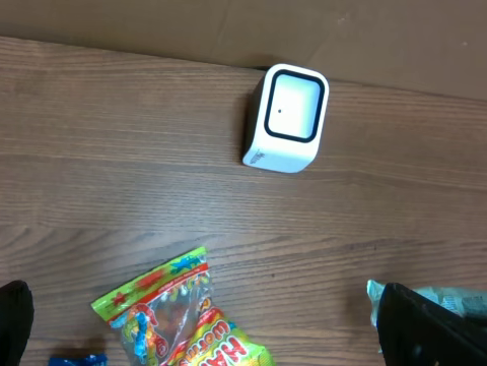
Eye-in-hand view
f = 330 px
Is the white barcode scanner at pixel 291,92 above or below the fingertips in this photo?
The white barcode scanner at pixel 291,92 appears above the fingertips in the photo.
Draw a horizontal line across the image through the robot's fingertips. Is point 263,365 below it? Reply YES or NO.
YES.
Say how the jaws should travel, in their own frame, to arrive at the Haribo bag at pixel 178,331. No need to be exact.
Move 2 cm left, 23 cm down and 18 cm forward.
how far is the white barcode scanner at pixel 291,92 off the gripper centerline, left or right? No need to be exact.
That's 11 cm right.
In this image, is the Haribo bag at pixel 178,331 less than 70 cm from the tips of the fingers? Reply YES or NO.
YES
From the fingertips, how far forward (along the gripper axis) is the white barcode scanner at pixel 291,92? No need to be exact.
35 cm forward.
